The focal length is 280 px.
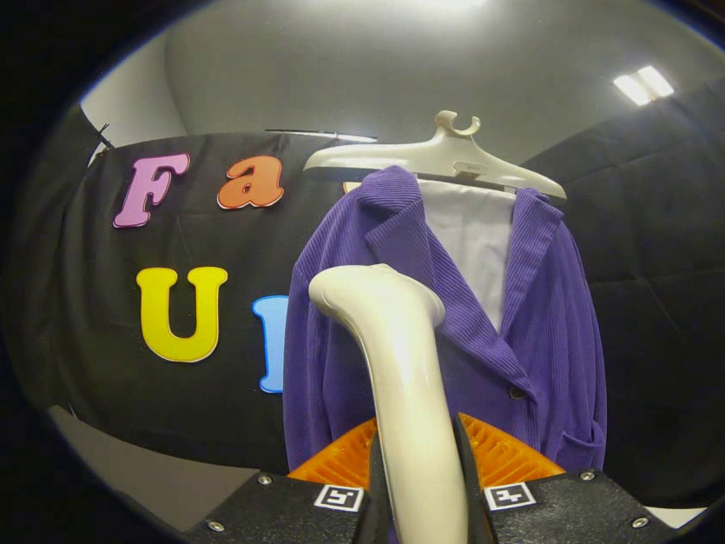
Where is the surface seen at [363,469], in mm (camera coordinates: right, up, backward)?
(-4, -79, -78)

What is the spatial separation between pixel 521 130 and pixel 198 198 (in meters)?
2.282

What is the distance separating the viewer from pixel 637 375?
0.410 metres

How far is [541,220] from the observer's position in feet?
0.927

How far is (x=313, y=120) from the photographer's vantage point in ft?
7.100

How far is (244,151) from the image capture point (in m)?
0.878

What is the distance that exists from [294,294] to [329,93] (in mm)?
2257

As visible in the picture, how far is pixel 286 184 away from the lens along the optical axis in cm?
89.1

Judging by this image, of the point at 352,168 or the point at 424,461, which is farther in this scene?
the point at 352,168

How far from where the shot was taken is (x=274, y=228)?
0.839 m

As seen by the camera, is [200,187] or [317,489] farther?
[200,187]

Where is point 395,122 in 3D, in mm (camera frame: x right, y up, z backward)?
(210, 1516, -2177)

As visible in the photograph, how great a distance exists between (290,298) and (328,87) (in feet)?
7.300

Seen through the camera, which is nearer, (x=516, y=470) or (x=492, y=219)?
(x=516, y=470)

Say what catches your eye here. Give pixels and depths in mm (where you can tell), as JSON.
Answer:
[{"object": "purple ribbed jacket", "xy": [554, 335], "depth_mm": 247}, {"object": "black cloth wall", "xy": [710, 230]}, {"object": "pale plastic hanger", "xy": [441, 156]}, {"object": "dark button", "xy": [517, 393], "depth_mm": 221}]

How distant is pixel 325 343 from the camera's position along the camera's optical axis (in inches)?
9.16

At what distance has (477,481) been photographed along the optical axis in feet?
0.197
